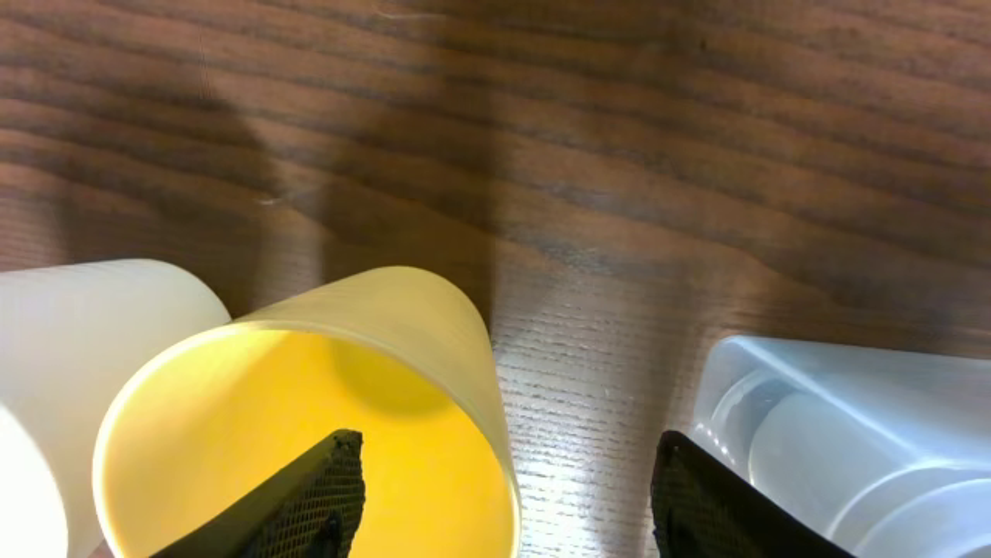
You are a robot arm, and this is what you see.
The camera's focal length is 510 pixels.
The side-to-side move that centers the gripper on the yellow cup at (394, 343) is 17 millimetres to the left.
